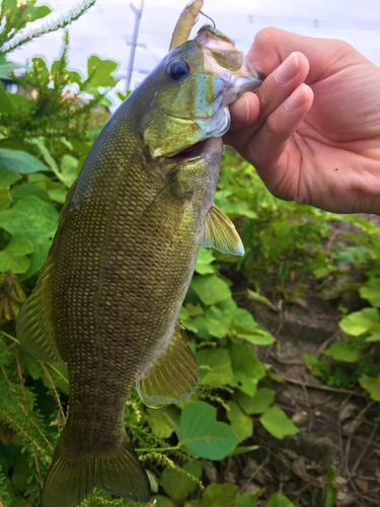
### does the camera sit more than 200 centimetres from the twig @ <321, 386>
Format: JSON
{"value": false}

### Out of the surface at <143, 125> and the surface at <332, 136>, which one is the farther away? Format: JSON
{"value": "surface at <332, 136>"}

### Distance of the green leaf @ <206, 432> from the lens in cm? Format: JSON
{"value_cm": 61.3}

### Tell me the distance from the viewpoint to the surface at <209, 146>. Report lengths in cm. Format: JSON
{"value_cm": 44.9}

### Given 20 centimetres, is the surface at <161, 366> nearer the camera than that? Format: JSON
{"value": false}

